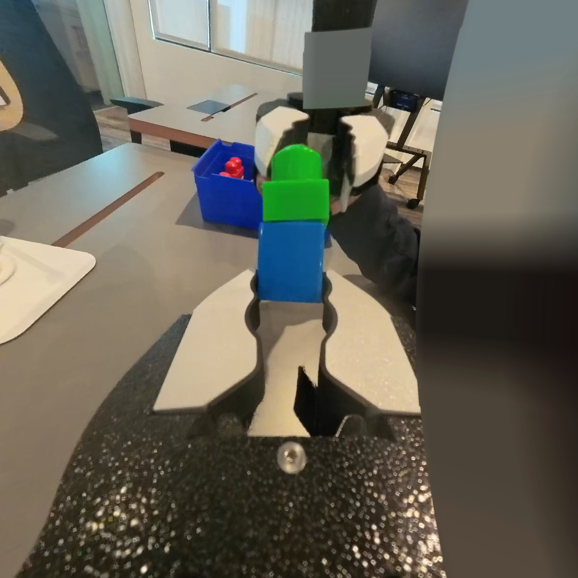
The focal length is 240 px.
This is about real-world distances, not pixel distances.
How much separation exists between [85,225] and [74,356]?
0.270 metres

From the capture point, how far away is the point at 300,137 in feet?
0.568

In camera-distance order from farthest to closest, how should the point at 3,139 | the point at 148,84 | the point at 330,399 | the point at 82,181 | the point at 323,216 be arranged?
the point at 148,84 > the point at 3,139 > the point at 82,181 > the point at 323,216 > the point at 330,399

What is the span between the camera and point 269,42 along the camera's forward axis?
308.3cm

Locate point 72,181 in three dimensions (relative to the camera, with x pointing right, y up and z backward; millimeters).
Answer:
(-461, 229, -515)

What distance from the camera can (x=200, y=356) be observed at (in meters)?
0.076

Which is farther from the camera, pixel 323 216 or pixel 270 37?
pixel 270 37

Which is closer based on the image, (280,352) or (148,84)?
(280,352)

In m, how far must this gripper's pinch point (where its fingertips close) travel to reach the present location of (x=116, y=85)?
4.632

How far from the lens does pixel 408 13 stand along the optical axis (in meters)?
1.880

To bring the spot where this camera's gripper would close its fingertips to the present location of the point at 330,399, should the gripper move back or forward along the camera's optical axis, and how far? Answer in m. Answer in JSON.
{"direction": "back", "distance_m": 0.071}

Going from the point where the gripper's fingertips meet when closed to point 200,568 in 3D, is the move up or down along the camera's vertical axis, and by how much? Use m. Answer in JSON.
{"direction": "down", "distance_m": 0.052}

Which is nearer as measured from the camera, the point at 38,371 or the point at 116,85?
the point at 38,371

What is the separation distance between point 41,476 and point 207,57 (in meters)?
4.415

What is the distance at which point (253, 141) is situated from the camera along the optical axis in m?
0.754

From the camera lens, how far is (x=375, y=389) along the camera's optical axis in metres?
0.068

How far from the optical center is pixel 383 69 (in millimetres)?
2103

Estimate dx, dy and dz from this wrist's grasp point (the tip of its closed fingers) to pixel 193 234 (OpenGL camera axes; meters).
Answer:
(-0.184, 0.095, -0.319)

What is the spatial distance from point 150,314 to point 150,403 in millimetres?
299

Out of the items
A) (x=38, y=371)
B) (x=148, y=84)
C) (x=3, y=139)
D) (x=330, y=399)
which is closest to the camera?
(x=330, y=399)

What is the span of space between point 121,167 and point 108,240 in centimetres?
31.2

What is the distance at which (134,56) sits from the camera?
3120mm

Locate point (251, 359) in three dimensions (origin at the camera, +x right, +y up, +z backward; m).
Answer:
(-0.012, -0.022, -0.076)

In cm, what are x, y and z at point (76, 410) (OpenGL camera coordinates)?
(-20.4, -11.7, -23.3)

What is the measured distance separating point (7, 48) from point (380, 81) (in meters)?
2.463

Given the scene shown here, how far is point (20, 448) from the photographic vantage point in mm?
207

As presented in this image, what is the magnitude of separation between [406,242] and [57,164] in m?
1.236
